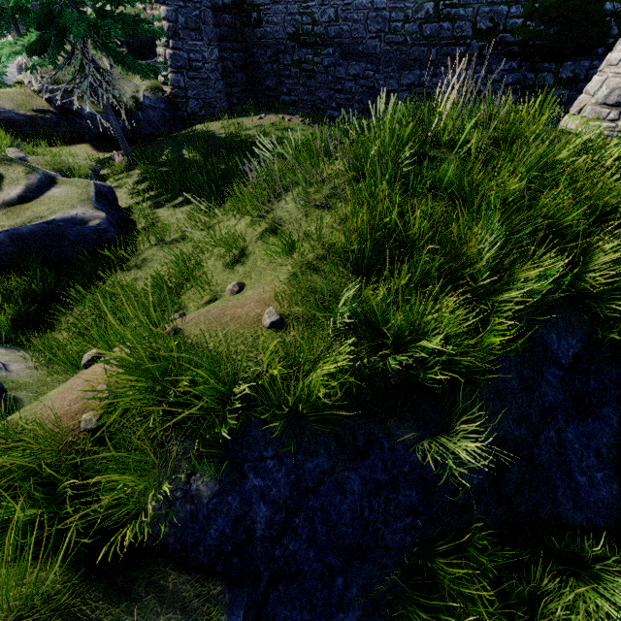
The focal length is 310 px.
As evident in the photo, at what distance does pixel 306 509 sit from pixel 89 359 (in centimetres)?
331

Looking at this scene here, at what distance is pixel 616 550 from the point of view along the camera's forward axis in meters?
3.48

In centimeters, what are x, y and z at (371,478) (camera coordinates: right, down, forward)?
(68, 189, 348)

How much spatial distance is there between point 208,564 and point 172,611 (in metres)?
0.46

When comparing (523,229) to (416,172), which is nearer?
(523,229)

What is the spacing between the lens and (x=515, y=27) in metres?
12.5

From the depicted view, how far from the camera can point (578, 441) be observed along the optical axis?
412 cm

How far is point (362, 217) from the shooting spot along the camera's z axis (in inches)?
159

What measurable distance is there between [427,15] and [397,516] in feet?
62.2

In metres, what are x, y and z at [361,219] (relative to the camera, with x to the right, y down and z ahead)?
(0.67, -1.20, 4.11)

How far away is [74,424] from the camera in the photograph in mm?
3215

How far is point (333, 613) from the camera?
11.6 feet

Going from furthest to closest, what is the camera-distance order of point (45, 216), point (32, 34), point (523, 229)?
point (32, 34)
point (45, 216)
point (523, 229)

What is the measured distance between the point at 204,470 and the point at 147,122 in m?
19.3

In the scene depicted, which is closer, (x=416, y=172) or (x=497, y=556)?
(x=497, y=556)

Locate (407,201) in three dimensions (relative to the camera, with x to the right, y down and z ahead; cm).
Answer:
(140, -159, 451)

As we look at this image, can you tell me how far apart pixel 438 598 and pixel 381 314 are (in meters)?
3.45

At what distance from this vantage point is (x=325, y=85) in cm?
1709

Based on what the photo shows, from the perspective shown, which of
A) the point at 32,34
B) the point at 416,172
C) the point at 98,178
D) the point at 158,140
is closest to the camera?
the point at 416,172

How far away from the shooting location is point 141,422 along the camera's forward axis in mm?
2840

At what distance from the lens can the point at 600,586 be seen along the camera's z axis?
133 inches

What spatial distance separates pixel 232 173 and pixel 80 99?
1346 centimetres

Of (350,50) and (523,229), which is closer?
(523,229)
